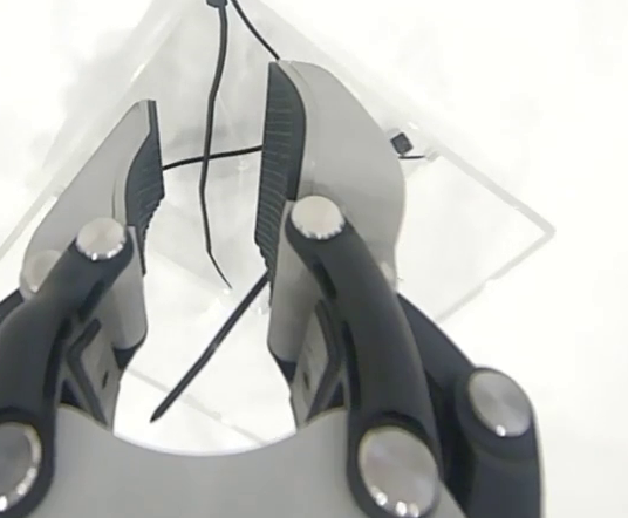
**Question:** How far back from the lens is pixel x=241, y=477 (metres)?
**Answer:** 0.066 m

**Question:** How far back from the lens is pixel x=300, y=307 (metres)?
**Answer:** 0.091 m

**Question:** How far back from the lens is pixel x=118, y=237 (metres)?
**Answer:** 0.085 m

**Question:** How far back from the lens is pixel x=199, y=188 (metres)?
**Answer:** 0.153 m

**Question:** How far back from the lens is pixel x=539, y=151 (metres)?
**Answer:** 0.164 m

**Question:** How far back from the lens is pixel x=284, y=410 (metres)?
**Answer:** 0.227 m

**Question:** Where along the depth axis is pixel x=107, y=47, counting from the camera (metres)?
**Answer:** 0.121 m

